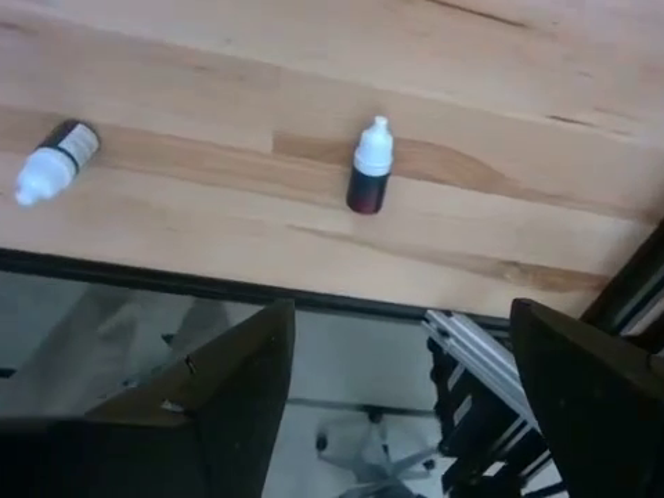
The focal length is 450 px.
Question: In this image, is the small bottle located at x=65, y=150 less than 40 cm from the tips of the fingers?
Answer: Yes

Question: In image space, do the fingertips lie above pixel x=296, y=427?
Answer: Yes

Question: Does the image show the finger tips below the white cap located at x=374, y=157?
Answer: Yes

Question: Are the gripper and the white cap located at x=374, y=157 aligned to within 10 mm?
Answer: No

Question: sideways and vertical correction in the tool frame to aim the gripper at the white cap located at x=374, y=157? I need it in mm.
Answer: left: 9 / up: 21

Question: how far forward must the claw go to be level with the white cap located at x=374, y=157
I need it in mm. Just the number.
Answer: 111

